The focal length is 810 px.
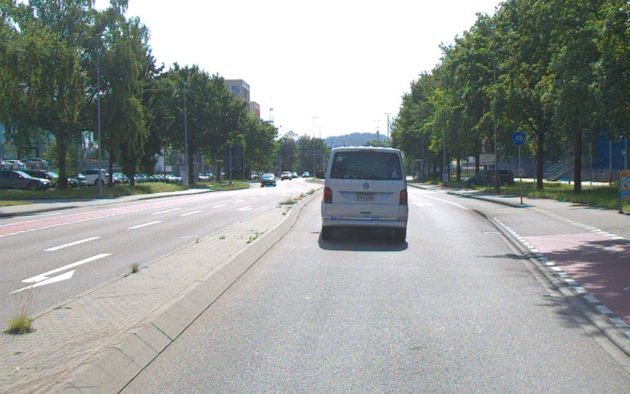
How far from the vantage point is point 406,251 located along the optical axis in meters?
15.7

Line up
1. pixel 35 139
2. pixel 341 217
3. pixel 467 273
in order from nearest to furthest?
pixel 467 273, pixel 341 217, pixel 35 139

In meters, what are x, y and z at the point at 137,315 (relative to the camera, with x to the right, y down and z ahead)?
(-1.61, 1.03, 7.55)

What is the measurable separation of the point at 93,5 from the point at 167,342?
5212 cm

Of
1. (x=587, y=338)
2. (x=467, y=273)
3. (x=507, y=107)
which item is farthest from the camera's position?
(x=507, y=107)

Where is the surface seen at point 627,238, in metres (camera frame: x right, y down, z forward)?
(6.55, 0.83, 16.71)

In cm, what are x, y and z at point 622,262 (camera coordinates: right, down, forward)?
(507, 103, 1317)

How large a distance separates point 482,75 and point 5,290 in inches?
1870

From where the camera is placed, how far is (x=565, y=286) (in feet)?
35.6

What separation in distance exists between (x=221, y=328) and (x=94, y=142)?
51.7m

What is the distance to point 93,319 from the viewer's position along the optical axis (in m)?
7.37

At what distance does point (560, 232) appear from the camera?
759 inches

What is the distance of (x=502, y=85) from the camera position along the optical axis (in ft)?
159

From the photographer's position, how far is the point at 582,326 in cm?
836

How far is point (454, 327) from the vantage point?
26.8 ft

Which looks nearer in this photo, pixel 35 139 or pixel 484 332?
pixel 484 332

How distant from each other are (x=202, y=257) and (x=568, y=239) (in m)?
8.63

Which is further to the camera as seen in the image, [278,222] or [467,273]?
[278,222]

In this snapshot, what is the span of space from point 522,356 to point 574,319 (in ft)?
7.05

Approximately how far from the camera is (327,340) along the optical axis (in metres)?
7.39

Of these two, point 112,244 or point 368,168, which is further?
point 112,244

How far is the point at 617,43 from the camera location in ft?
97.3

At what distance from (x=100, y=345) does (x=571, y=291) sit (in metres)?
6.38
